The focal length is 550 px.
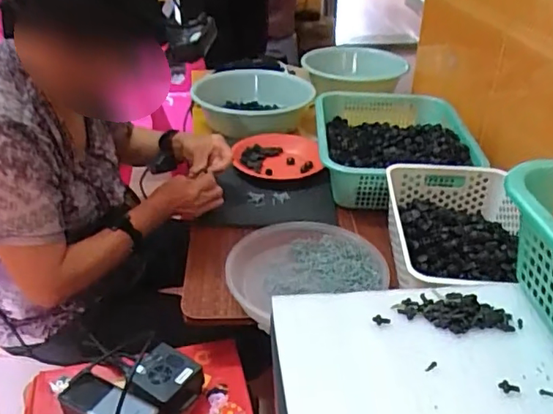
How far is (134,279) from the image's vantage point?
3.364ft

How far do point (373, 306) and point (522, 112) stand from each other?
98.1 cm

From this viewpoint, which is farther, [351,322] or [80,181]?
[80,181]

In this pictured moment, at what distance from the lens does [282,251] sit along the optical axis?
921mm

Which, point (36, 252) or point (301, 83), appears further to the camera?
point (301, 83)

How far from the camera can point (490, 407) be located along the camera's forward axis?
378 millimetres

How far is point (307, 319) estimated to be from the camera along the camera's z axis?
462 mm

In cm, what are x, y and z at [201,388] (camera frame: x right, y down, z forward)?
(-10.7, 25.8, 77.1)

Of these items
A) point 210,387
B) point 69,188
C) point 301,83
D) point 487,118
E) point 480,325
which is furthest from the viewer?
point 301,83

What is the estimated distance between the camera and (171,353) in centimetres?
77.8

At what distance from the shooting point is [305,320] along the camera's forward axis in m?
0.460

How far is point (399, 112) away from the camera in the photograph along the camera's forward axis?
1.357m

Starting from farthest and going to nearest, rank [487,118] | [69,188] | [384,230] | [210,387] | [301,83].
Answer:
[301,83], [487,118], [384,230], [69,188], [210,387]

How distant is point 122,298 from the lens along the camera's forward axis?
1.021 m

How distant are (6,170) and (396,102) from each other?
90.5 cm

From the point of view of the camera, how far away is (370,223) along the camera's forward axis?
41.13 inches

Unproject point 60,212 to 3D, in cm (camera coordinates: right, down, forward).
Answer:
(-33.7, 0.9, 86.4)

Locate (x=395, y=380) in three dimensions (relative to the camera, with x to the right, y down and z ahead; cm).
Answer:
(9.0, 13.1, 40.5)

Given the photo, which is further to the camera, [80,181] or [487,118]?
[487,118]

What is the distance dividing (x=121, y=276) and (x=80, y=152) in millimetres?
237

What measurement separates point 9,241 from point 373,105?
91.3cm

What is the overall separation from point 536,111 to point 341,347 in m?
1.031

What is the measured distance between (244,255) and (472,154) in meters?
0.489
